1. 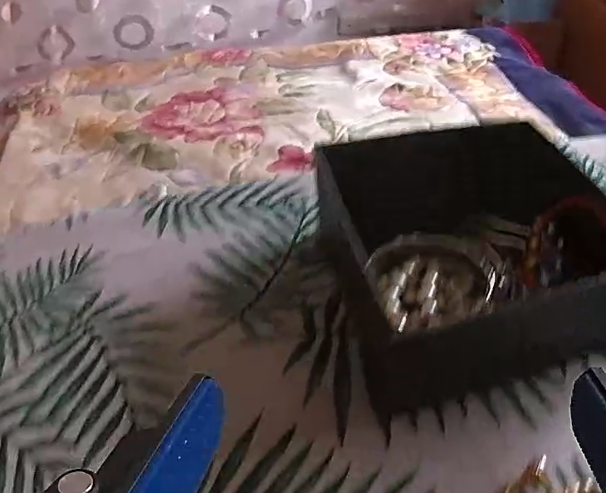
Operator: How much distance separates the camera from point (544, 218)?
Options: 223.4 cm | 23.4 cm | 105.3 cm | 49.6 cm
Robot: 23.4 cm
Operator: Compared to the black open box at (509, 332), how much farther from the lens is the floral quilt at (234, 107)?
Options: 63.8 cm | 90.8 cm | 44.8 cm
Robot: 90.8 cm
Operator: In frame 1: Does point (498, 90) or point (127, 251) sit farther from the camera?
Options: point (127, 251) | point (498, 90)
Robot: point (498, 90)
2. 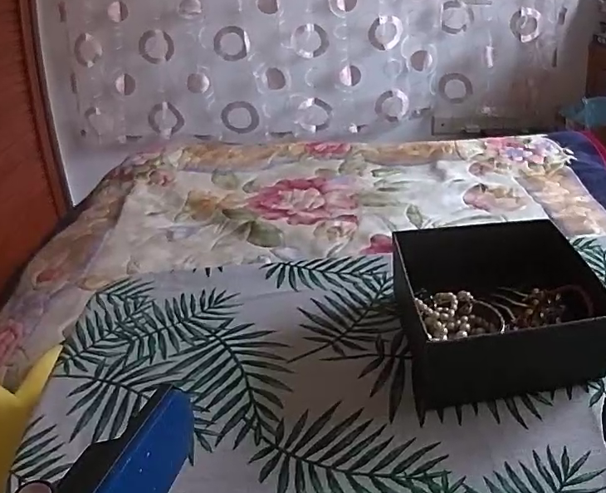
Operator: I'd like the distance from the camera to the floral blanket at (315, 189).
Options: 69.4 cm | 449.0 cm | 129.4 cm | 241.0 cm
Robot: 129.4 cm
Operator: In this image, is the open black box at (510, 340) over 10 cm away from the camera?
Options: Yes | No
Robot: Yes
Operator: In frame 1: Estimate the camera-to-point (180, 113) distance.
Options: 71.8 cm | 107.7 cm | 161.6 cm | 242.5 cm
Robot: 107.7 cm
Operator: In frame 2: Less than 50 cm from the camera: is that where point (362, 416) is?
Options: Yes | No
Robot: Yes
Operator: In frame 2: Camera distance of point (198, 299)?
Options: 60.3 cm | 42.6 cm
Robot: 42.6 cm
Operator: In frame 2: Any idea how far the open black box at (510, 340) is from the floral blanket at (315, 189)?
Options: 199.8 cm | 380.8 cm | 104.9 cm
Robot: 104.9 cm
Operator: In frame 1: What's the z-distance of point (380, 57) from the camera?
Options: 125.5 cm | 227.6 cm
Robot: 125.5 cm
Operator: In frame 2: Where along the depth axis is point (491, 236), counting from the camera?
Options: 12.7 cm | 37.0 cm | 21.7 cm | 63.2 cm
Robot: 37.0 cm
